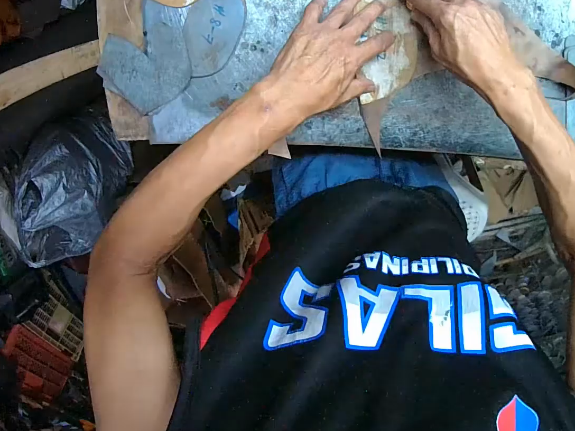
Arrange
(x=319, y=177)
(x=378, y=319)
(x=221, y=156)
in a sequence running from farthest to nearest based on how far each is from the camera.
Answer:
(x=319, y=177), (x=221, y=156), (x=378, y=319)

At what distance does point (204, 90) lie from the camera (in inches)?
15.42

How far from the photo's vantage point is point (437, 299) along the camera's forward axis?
0.242 meters

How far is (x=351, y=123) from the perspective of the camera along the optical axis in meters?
0.396

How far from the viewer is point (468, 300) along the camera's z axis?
23.0 centimetres

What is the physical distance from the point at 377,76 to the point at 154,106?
0.972 ft

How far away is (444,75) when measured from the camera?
1.116ft

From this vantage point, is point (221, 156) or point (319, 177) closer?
point (221, 156)

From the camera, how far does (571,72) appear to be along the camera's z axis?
0.269m

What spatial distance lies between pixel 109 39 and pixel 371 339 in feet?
1.556

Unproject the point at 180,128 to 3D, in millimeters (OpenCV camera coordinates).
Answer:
(-150, -116, 421)

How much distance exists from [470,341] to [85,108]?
129.6cm

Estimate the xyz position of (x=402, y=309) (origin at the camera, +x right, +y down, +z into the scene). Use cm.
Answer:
(8.9, 7.7, 24.1)

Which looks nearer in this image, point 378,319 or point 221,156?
point 378,319

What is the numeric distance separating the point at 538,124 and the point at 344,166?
12.31 inches

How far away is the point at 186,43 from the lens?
351 millimetres

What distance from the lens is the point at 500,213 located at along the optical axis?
1.372 metres

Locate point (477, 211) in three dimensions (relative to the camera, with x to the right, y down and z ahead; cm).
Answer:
(52.1, -0.1, 78.7)

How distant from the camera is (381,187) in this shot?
1.360ft

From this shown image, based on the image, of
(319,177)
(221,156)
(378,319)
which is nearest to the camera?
(378,319)

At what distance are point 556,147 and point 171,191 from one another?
35.7cm

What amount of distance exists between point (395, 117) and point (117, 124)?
1.325 feet
